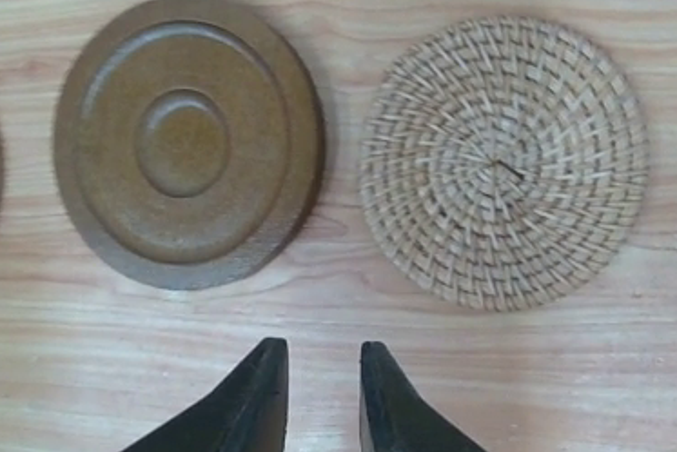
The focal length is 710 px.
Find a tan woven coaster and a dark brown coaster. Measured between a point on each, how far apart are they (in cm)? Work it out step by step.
Tan woven coaster: pixel (505, 151), depth ≈ 24.3 cm
Dark brown coaster: pixel (189, 142), depth ≈ 26.6 cm
Difference across the image ≈ 11.4 cm
Depth difference = 26.6 − 24.3 = 2.3 cm
Distance = √(difference across the image² + depth difference²) = √(11.4² + 2.3²) = 11.6 cm
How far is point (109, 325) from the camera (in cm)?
29.0
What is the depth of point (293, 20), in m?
0.260
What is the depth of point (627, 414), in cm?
24.0
